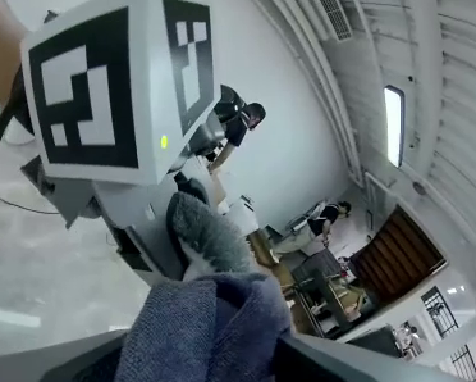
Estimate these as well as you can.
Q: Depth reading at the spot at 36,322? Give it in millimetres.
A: 505 mm
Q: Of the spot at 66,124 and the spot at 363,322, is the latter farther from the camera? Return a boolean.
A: true
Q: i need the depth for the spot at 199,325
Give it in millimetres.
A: 66 mm
